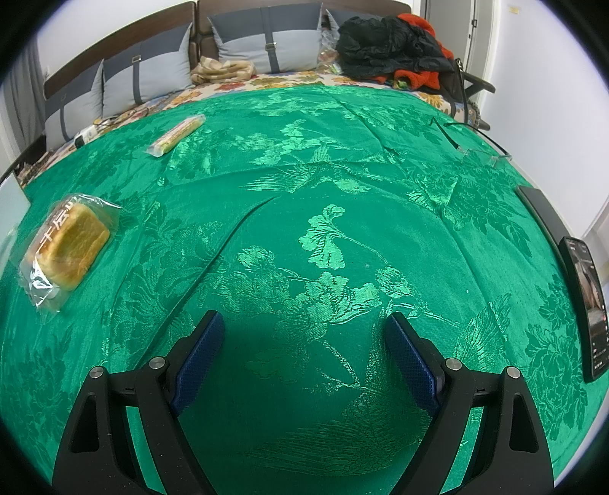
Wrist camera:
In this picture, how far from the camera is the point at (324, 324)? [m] 0.121 m
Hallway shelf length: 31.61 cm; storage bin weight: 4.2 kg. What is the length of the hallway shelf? 31.61 cm
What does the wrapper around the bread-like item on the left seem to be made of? It seems to be made of clear plastic.
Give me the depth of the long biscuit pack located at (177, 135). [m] 0.254 m
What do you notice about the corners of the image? They are dark, with rounded black edges.
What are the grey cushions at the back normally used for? They are normally used for leaning on or resting against.
